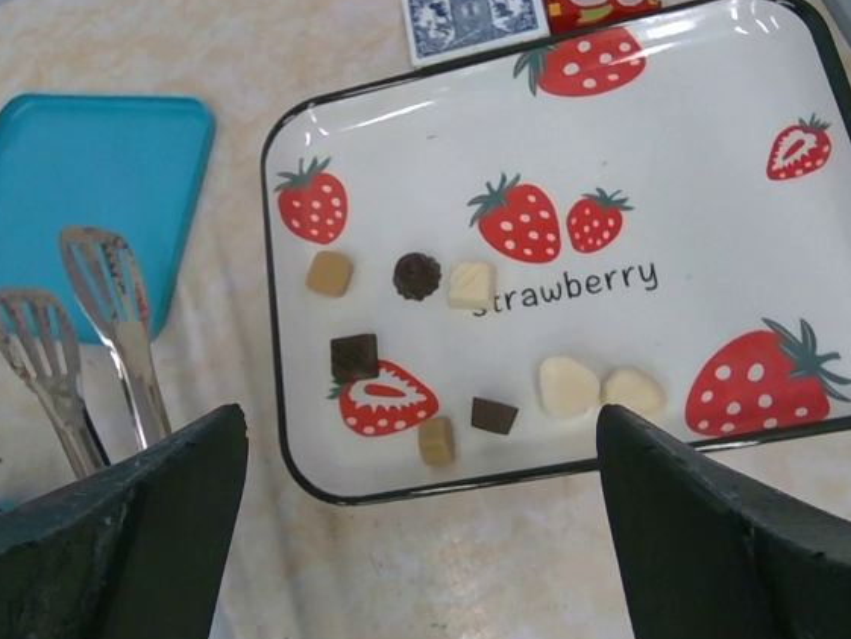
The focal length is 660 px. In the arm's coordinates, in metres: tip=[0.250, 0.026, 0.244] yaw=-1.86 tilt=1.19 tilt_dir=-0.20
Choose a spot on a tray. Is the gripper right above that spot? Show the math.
Tray: at (757, 239)
Spot straight below the gripper: (524, 488)
Gap right in the image ≈ 0.139 m
Gap up in the image ≈ 0.134 m
Image right, in the arm's axes = (cos(yaw), sin(yaw)) = (cos(-1.86), sin(-1.86)) = (-0.285, -0.958)
Image up, in the arm's axes = (-sin(yaw), cos(yaw)) = (0.958, -0.285)
Move = gap right × image right + gap up × image up = 0.139 × (-0.285, -0.958) + 0.134 × (0.958, -0.285) = (0.089, -0.171) m
Goal = tip + move = (0.250, 0.026) + (0.089, -0.171) = (0.339, -0.145) m
Distance to move = √(0.089² + (-0.171)²) = 0.193 m
Lined up (within 0.02 m)? 0.193 ≥ 0.02, so no
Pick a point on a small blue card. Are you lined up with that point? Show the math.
Small blue card: at (477, 11)
Spot straight below the gripper: (524, 488)
Gap right in the image ≈ -0.015 m
Gap up in the image ≈ 0.302 m
Image right, in the arm's axes = (cos(yaw), sin(yaw)) = (cos(-1.86), sin(-1.86)) = (-0.285, -0.958)
Image up, in the arm's axes = (-sin(yaw), cos(yaw)) = (0.958, -0.285)
Move = gap right × image right + gap up × image up = -0.015 × (-0.285, -0.958) + 0.302 × (0.958, -0.285) = (0.294, -0.072) m
Goal = tip + move = (0.250, 0.026) + (0.294, -0.072) = (0.544, -0.046) m
Distance to move = √(0.294² + (-0.072)²) = 0.303 m
Lined up (within 0.02 m)? 0.303 ≥ 0.02, so no
